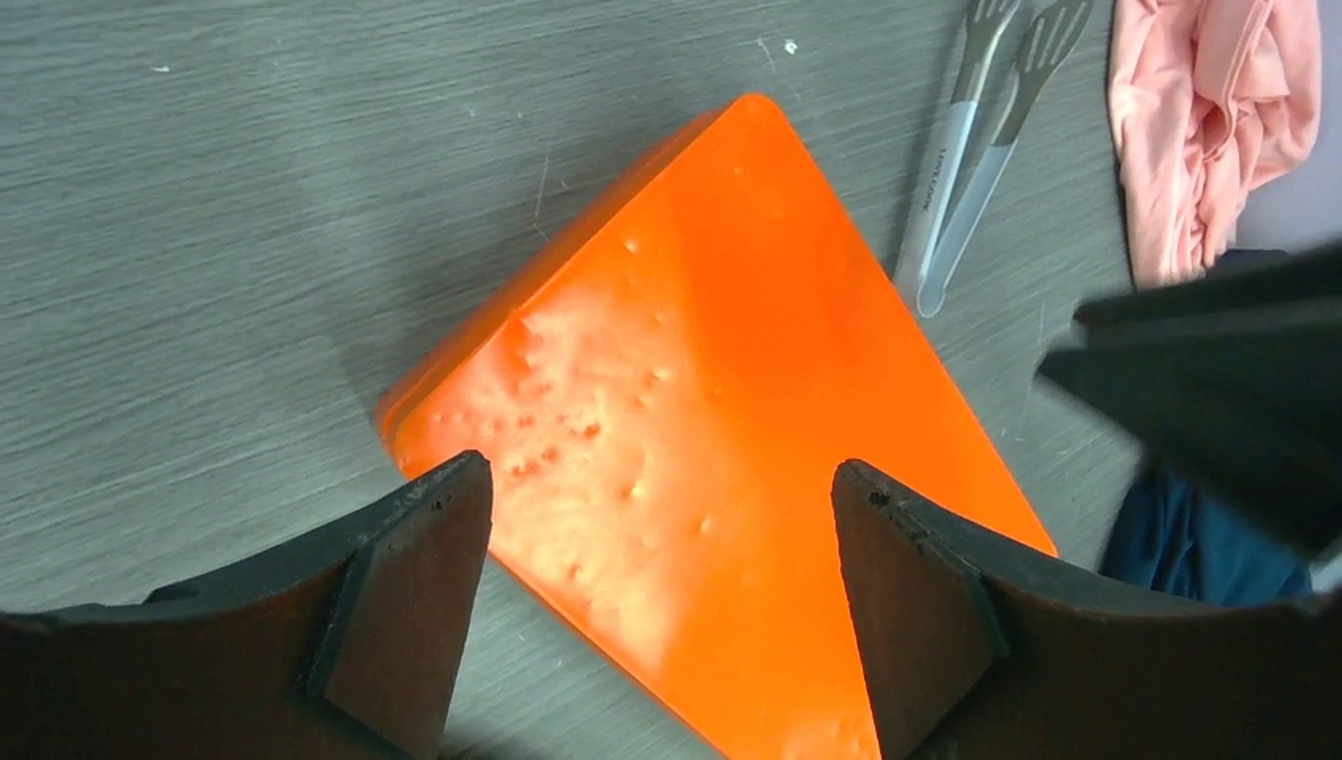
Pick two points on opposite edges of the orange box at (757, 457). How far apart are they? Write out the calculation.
Actual size: about 20.0 cm
Edges: (574, 627), (909, 317)
Size in the image = sqrt((909 - 574)^2 + (627 - 317)^2) = 456 px
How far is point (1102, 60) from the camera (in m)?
0.486
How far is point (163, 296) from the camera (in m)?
0.249
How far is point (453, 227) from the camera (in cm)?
29.3
